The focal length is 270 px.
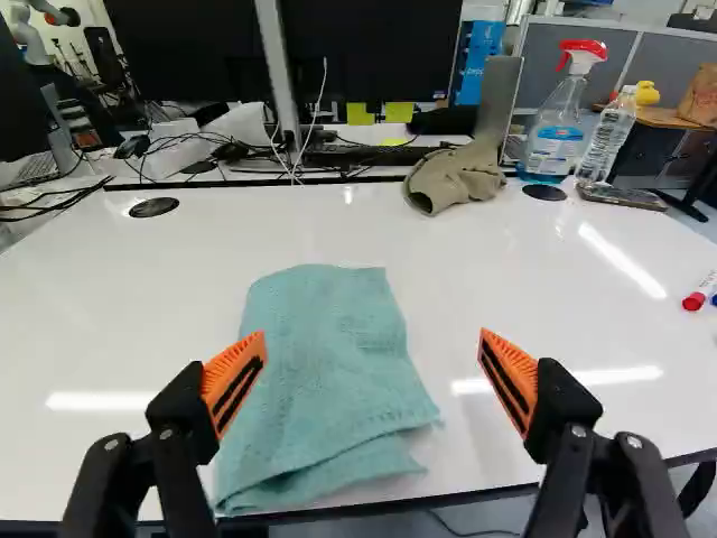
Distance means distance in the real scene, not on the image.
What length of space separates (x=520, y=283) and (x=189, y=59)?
27.34 inches

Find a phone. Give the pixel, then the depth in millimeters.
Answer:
[618,196], 533 millimeters

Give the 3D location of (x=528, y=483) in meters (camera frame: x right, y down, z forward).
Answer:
(0.112, 0.143, 0.183)

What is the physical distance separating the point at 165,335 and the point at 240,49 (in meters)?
0.52

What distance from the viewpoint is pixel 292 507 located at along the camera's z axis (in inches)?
6.37

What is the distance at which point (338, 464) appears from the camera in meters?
0.17

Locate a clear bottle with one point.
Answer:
(607,136)

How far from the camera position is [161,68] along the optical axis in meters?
0.50

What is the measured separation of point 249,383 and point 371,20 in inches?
24.29

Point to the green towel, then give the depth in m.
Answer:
(319,376), 0.221 m

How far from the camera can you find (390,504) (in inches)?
6.68

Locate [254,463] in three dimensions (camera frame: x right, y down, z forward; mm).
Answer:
(-73, 119, 170)

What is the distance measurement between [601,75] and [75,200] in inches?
131.20

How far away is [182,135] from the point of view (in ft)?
2.05

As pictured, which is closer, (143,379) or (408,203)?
(143,379)

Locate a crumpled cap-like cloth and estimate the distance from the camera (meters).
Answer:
(454, 177), 0.556 meters

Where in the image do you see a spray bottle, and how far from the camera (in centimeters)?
(557, 123), 54.3 centimeters

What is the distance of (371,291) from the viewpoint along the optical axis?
0.31 m

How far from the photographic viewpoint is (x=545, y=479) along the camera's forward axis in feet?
0.29

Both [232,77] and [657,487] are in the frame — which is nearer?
[657,487]

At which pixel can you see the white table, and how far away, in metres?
[494,262], 0.381 metres

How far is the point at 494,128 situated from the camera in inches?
26.26

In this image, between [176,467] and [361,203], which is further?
[361,203]
